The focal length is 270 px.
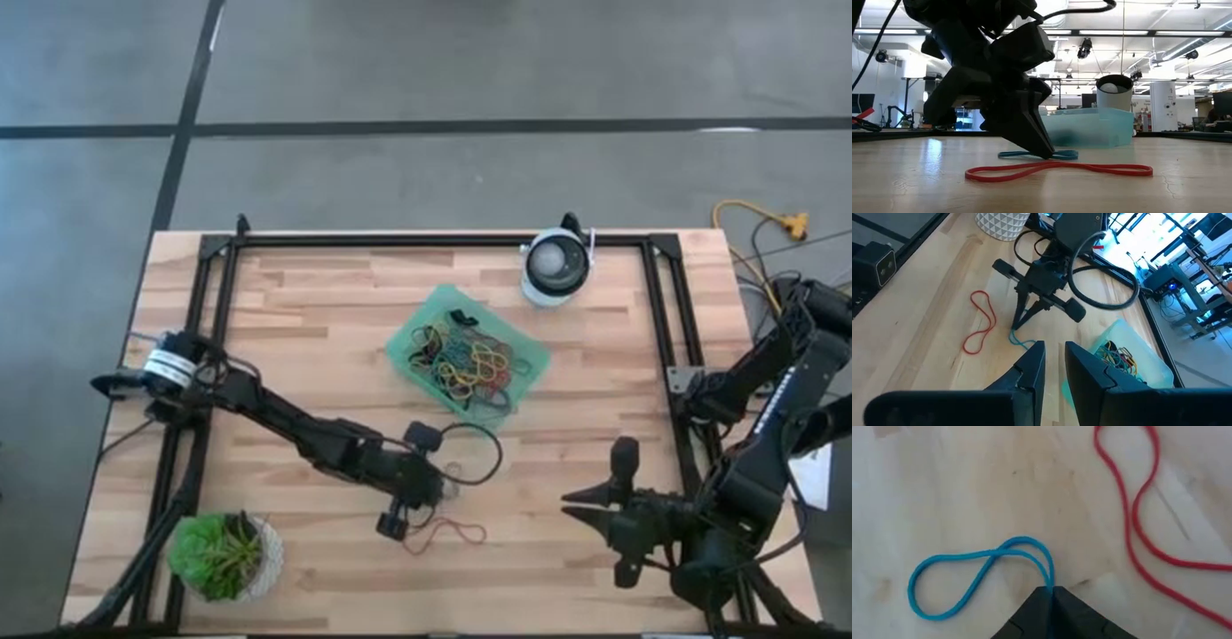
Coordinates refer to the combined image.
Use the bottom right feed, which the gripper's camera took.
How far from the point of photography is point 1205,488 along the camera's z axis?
12.1 cm

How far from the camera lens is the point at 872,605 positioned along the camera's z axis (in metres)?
0.11

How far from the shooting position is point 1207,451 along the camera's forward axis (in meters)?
0.13

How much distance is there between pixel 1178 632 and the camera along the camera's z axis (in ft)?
0.32

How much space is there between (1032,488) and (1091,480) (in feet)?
0.09

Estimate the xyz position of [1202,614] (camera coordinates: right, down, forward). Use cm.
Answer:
(5.9, 3.0, 10.1)

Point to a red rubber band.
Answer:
[1136, 509]

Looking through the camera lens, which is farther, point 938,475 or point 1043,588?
point 938,475

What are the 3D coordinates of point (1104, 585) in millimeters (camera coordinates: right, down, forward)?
(24, 21, 107)

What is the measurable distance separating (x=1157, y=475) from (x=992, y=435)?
8.3cm

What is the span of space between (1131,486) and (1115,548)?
3.0 centimetres

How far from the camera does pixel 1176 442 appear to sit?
5.16 inches

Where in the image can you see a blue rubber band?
(965,574)

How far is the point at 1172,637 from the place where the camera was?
98 millimetres

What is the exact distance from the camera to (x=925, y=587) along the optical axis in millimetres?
112

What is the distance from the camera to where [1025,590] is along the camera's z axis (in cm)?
10.9

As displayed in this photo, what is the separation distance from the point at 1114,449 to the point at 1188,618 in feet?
0.26

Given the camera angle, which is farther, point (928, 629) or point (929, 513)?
point (929, 513)
